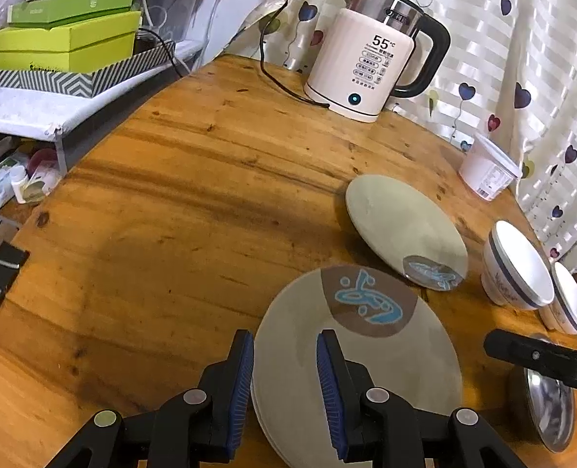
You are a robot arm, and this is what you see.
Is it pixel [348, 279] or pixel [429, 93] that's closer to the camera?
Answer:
pixel [348, 279]
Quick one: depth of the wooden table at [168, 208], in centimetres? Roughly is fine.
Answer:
22 centimetres
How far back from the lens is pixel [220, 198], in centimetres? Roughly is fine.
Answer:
25 centimetres
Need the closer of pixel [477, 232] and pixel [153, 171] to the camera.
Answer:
pixel [153, 171]
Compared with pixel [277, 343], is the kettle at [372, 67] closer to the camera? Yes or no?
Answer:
no
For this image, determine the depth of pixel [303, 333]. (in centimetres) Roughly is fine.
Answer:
17 centimetres
